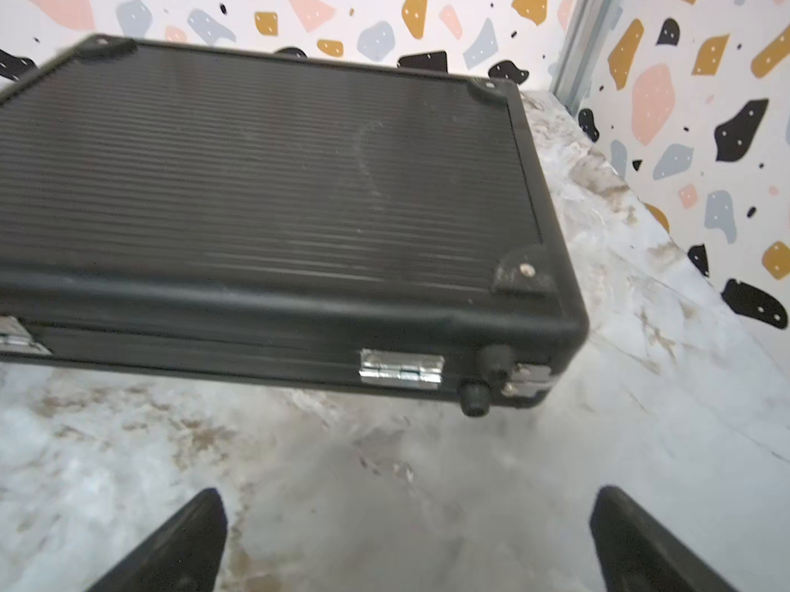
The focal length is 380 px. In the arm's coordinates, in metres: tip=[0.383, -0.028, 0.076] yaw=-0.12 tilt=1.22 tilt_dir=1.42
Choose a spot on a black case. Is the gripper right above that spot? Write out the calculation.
Black case: at (229, 189)
Going straight down, the gripper lands at: (400, 562)
Error right in the image ≈ -0.082 m
Error up in the image ≈ 0.116 m
Image right, in the arm's axes = (cos(yaw), sin(yaw)) = (cos(-0.12), sin(-0.12)) = (0.993, -0.120)
Image up, in the arm's axes = (-sin(yaw), cos(yaw)) = (0.120, 0.993)
Move = error right · image right + error up · image up = -0.082 · (0.993, -0.120) + 0.116 · (0.120, 0.993) = (-0.068, 0.125) m
Target = tip + move = (0.383, -0.028) + (-0.068, 0.125) = (0.315, 0.097) m
Length of the move = √((-0.068)² + 0.125²) = 0.142 m
Lined up (within 0.02 m)? 0.142 ≥ 0.02, so no
